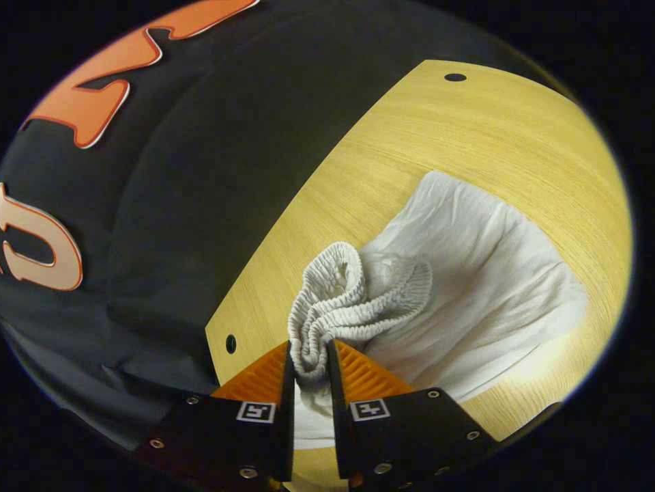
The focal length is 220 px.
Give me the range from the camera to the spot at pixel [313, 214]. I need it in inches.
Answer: I'd estimate 15.4 inches.
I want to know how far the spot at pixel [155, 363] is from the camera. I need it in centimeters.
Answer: 42.8 centimeters from the camera.
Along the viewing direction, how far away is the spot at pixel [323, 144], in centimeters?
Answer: It's about 40.8 centimeters away.
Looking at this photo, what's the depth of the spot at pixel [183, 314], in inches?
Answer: Roughly 18.6 inches from the viewpoint.
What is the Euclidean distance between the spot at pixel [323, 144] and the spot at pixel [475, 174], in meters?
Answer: Somewhere around 0.302 meters.
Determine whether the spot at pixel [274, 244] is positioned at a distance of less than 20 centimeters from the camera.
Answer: Nope
